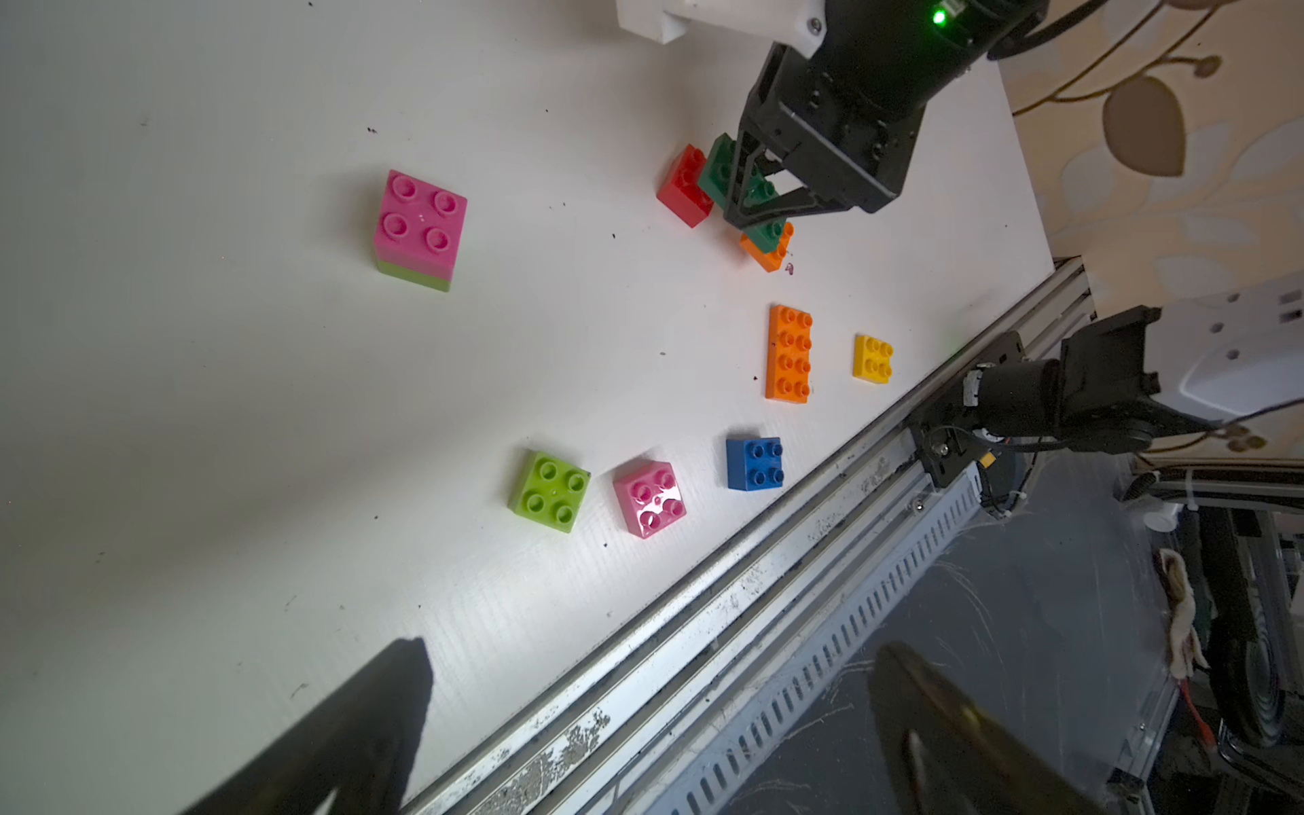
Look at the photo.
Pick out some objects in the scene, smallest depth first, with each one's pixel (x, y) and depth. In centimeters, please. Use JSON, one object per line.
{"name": "pink toy brick", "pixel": [420, 227], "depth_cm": 19.5}
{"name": "lime green toy brick", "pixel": [551, 492], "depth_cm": 23.5}
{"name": "pink toy brick", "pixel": [649, 499], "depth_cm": 25.9}
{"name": "lime green toy brick", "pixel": [714, 179], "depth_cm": 28.3}
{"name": "red toy brick", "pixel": [680, 192], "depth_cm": 28.3}
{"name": "blue toy brick", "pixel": [753, 464], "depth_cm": 29.4}
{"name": "orange toy brick", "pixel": [788, 371], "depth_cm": 32.2}
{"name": "yellow toy brick", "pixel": [873, 356], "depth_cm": 36.7}

